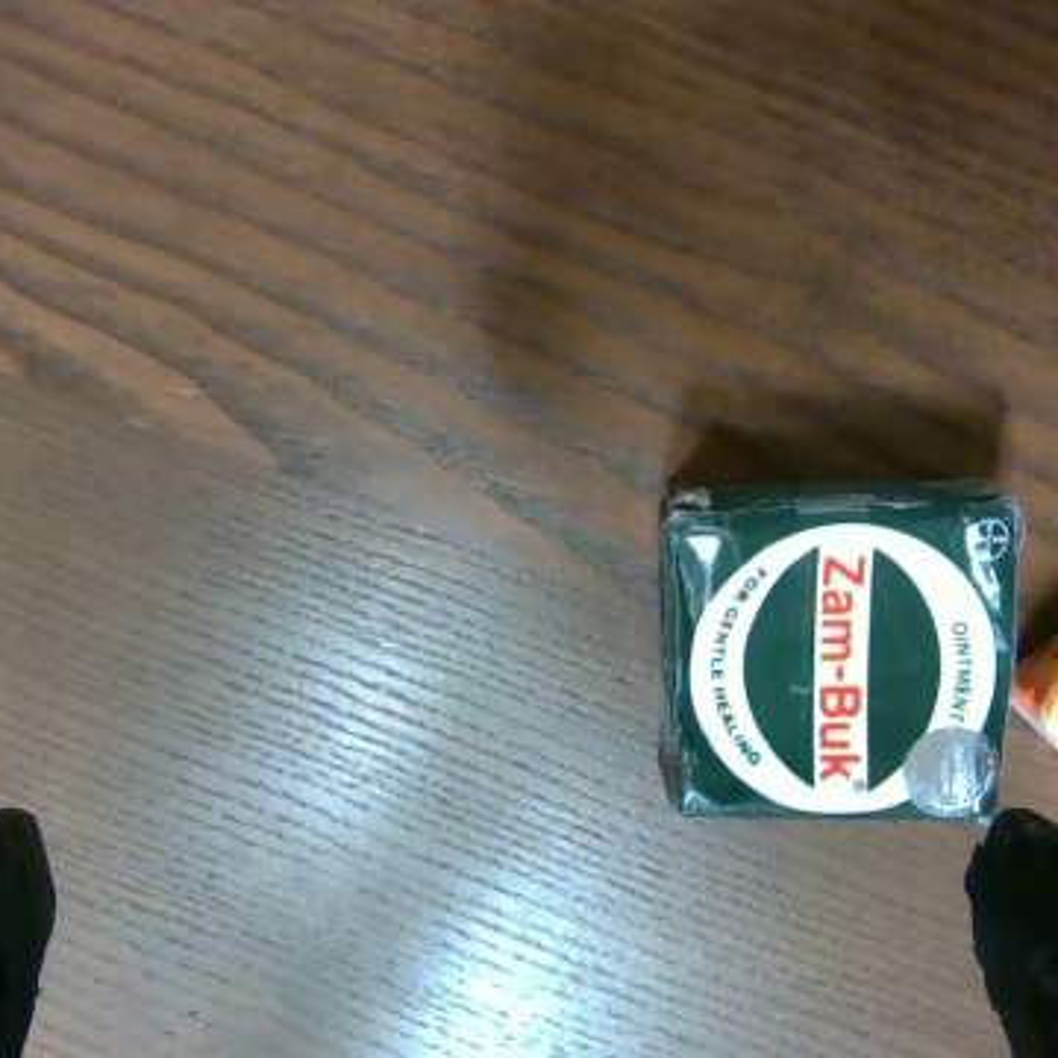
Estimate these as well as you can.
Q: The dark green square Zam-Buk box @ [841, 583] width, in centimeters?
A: 6.2 cm
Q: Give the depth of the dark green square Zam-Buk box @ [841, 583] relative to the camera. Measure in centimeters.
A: It's about 17.2 cm away.
